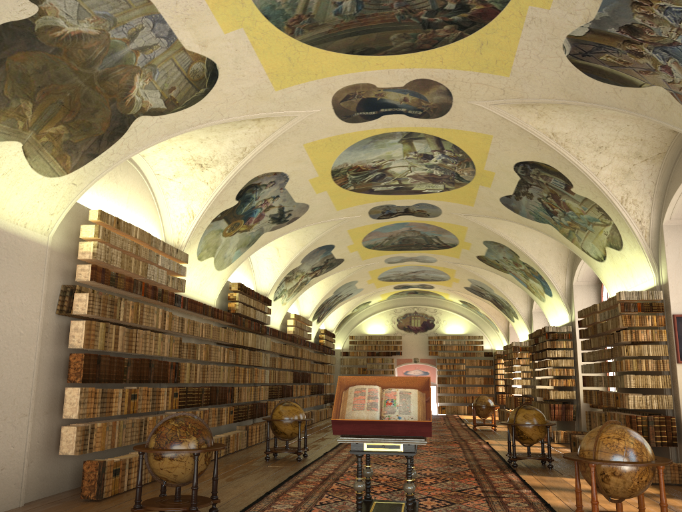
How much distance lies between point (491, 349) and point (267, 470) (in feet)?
88.8

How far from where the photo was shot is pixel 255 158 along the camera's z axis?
43.4 ft

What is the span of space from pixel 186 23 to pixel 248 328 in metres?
11.6

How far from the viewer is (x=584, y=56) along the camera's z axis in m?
9.07

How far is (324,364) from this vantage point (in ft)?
108

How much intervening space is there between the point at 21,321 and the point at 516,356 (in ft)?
75.4

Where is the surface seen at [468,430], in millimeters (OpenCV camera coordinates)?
(5167, 6578, 23924)

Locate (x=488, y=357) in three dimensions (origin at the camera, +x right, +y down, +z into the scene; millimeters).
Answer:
(9337, 5681, 37373)

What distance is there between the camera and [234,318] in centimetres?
1730

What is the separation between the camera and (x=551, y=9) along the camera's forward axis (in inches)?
330

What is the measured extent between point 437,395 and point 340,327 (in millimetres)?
7760

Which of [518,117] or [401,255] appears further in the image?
[401,255]

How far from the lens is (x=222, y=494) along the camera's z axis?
1002 cm

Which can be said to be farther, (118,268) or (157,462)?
(118,268)

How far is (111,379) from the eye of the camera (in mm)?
10434

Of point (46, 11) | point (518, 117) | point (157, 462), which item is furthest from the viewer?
point (518, 117)

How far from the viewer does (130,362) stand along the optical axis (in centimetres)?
1115

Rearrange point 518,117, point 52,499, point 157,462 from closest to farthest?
1. point 157,462
2. point 52,499
3. point 518,117

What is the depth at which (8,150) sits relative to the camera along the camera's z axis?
27.1 ft

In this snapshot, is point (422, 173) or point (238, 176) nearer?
point (238, 176)

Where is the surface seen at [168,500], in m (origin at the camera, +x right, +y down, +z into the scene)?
(-2.42, 3.27, 8.31)

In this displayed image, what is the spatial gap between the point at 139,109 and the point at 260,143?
11.3ft

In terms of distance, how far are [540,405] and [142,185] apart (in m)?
15.8
